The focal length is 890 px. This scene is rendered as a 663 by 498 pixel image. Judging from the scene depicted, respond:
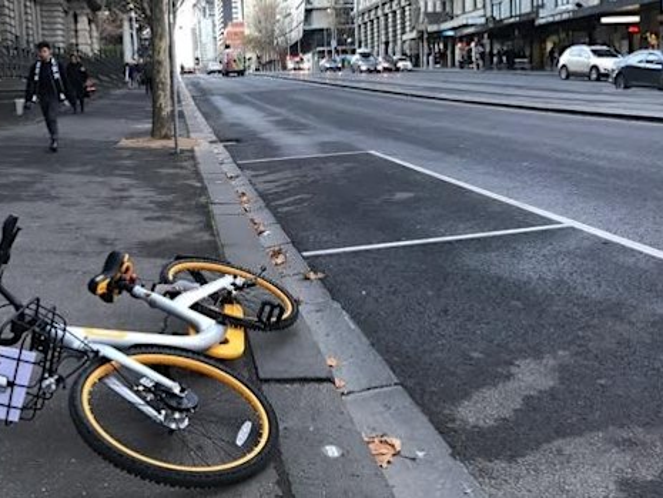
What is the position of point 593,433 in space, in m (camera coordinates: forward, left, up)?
(4.09, -1.19, -0.83)

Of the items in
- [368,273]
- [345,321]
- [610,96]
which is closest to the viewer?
[345,321]

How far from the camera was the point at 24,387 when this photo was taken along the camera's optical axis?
3188 millimetres

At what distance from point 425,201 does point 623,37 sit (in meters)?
53.4

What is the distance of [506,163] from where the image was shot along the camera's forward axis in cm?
1316

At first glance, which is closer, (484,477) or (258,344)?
(484,477)

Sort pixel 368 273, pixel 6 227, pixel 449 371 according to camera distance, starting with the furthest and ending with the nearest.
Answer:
pixel 368 273
pixel 449 371
pixel 6 227

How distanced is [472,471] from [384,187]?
25.6 ft

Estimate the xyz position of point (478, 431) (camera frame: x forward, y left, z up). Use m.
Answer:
(4.18, -0.68, -0.85)

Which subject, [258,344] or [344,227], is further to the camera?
[344,227]

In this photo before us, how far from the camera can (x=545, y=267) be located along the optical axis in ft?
22.8

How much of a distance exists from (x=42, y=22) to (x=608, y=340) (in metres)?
50.8

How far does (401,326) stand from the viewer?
577 centimetres

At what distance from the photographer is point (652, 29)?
55345 millimetres

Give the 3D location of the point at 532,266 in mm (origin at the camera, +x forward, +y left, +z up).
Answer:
(7011, -1562, -133)

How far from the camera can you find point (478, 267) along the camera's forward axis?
23.2 feet

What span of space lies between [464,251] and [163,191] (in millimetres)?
4722

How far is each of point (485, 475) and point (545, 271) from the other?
131 inches

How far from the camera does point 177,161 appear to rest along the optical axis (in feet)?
47.7

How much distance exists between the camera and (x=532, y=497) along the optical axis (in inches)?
140

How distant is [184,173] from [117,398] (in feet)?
31.9

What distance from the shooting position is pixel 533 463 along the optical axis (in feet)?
12.6
